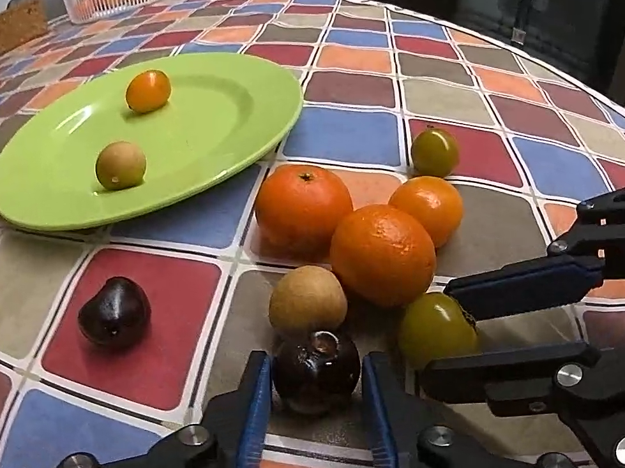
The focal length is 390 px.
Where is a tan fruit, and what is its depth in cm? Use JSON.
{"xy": [308, 300], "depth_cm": 12.7}
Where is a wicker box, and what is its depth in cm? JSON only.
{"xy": [20, 23], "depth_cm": 54.1}
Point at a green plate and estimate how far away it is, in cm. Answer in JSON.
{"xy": [230, 110], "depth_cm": 24.8}
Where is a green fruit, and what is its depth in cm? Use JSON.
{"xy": [435, 329], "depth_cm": 11.7}
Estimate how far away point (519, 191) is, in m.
0.203
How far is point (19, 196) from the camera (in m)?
0.176
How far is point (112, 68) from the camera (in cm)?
34.7
